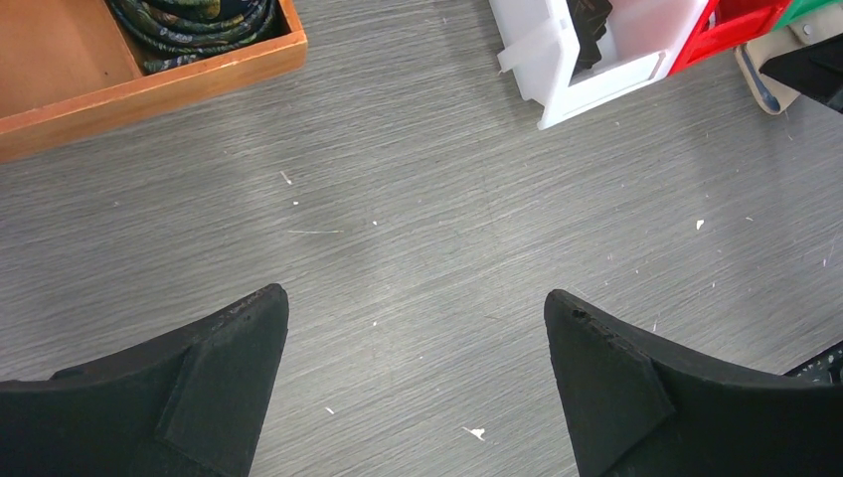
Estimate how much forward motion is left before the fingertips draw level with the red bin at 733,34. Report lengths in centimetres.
Roughly 26.0 centimetres.
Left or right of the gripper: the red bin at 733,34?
Right.
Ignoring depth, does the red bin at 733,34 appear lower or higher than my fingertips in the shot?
Higher.
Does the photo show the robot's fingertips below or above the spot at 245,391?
Above.
